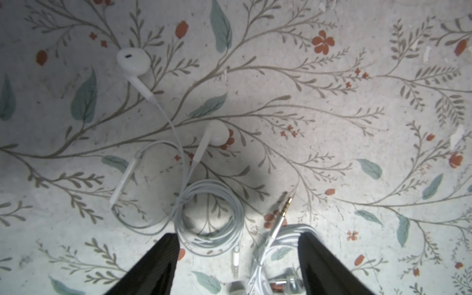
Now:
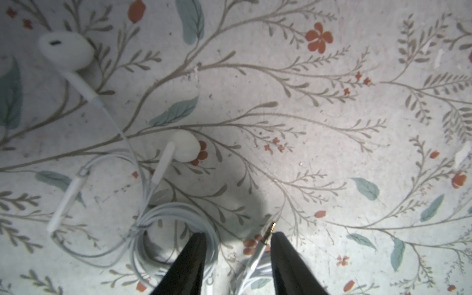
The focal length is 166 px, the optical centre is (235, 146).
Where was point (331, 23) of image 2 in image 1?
[332, 30]
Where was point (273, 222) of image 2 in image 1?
[290, 197]
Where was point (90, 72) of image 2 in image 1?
[146, 77]
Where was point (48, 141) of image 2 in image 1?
[112, 131]
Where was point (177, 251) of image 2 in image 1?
[208, 224]
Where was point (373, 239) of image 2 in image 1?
[379, 215]
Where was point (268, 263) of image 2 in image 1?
[287, 234]
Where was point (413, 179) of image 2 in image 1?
[412, 160]
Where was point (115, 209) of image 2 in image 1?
[160, 186]
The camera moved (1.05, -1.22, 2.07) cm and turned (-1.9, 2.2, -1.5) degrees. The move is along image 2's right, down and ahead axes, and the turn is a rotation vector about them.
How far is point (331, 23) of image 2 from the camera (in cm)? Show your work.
Same point in image 1: (332, 30)
Lens distortion: small, but non-square pixels can throw off triangulation
Estimated depth ≈ 8.6 cm
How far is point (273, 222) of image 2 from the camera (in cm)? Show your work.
Same point in image 1: (290, 197)
Lens distortion: small, but non-square pixels can throw off triangulation
Estimated depth ≈ 10.3 cm
